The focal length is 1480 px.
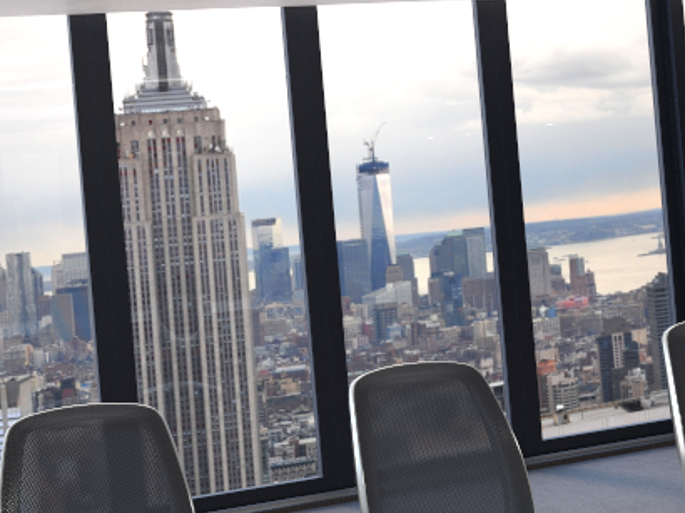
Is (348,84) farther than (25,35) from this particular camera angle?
Yes

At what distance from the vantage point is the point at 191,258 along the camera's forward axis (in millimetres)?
7410

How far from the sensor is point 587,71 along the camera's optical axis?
8.44 m

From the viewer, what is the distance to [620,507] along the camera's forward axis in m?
7.22

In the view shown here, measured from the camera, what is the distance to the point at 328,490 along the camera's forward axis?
7.75m

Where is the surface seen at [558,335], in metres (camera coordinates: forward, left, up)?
(8.38, -1.19, -0.43)

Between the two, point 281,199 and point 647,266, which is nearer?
point 281,199

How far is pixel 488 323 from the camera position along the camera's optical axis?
26.8 feet

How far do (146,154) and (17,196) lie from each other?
686 millimetres

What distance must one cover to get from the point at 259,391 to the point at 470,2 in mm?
2413

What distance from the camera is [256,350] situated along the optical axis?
758 cm

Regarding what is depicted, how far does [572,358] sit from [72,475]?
5.22 metres

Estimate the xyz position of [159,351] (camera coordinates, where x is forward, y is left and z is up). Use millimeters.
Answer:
(7347, 910, -473)

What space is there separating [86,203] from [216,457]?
1.45m

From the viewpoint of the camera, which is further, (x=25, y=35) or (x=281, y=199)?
(x=281, y=199)

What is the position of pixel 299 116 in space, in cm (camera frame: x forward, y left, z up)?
(765, 22, 73)

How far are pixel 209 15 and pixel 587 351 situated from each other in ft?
9.41

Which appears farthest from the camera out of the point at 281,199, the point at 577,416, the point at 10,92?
the point at 577,416

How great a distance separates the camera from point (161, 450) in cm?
364

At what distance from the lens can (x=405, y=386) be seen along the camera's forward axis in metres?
3.93

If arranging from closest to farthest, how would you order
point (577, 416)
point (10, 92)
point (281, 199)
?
point (10, 92) < point (281, 199) < point (577, 416)

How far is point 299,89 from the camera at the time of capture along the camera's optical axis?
25.1 ft

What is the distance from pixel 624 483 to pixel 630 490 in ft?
0.52
